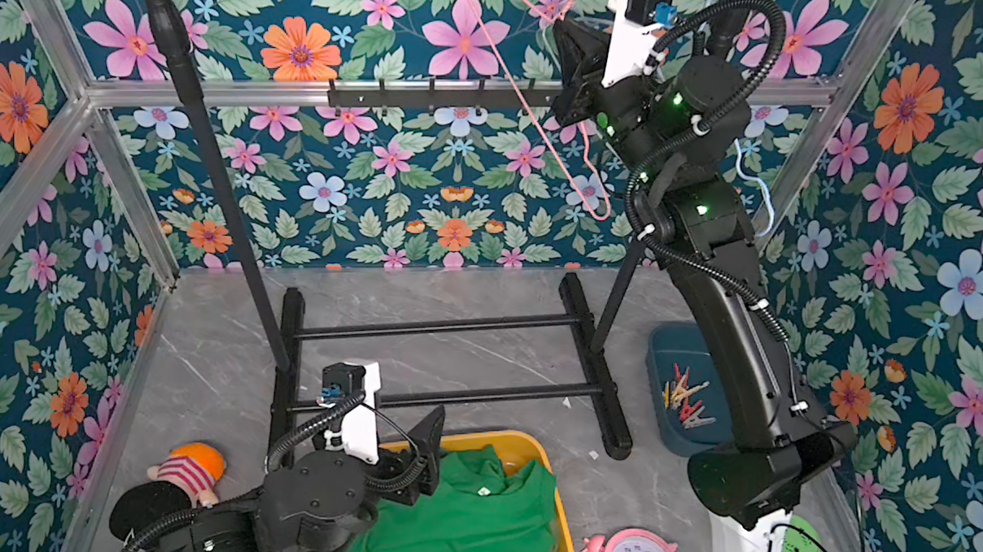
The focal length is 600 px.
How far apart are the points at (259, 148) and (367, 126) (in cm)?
19.7
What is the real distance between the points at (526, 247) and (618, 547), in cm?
61.5
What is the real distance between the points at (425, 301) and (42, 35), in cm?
74.2
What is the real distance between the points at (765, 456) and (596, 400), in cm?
52.3
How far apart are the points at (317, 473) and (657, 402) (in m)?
0.74
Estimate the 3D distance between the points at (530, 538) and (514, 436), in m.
0.17
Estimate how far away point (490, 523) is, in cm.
78.2
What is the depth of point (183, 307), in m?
1.17
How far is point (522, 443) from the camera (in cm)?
91.2
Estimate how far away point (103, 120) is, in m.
0.98
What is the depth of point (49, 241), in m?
0.89
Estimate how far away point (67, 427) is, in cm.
94.7
